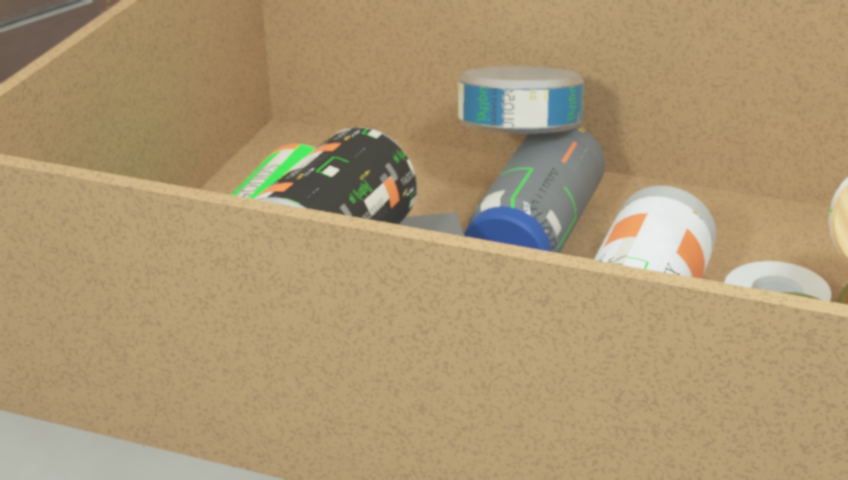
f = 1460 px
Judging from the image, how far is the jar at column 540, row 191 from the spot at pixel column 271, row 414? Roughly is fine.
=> 0.26 m
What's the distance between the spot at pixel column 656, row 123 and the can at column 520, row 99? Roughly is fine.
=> 0.14 m
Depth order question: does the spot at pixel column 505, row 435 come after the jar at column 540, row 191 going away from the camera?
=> no
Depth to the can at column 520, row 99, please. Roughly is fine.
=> 0.96 m
